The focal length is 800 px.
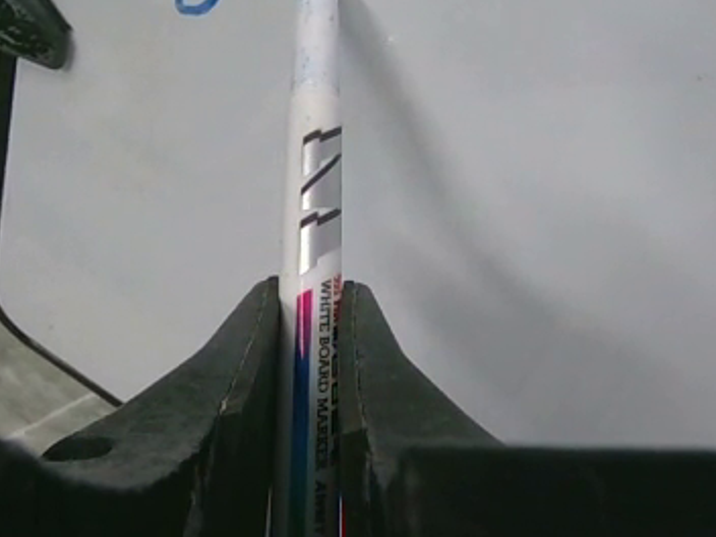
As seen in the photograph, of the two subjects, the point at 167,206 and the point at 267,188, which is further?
the point at 167,206

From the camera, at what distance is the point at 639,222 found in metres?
0.16

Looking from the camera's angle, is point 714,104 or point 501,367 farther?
point 501,367

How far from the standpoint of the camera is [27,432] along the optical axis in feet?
1.13

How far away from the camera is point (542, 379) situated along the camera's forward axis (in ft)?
0.67

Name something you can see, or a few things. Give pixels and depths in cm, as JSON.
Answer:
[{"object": "board", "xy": [651, 123], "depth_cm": 14.3}, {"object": "white marker", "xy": [316, 123], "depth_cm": 13.4}]

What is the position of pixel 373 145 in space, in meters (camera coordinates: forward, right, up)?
(0.173, 0.003, 0.027)

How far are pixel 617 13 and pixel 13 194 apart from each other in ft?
0.63

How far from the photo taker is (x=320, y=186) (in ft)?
0.43

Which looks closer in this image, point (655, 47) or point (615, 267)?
point (655, 47)

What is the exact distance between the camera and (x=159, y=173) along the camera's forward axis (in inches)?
8.39

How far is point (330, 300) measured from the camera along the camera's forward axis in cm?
12.8

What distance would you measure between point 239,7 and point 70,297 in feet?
0.48

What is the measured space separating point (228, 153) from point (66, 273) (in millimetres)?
100

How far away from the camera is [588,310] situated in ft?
0.59

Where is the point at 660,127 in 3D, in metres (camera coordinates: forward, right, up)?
(0.142, 0.054, 0.025)

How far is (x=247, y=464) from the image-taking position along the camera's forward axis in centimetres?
9.3

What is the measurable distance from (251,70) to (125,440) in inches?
4.50
